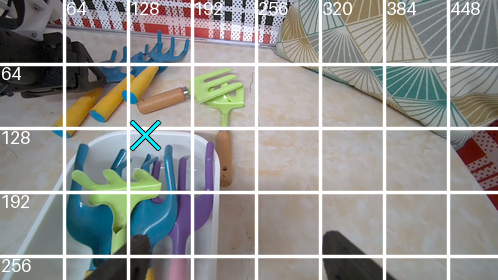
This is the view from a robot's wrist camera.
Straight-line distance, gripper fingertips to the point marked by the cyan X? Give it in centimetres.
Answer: 18.4
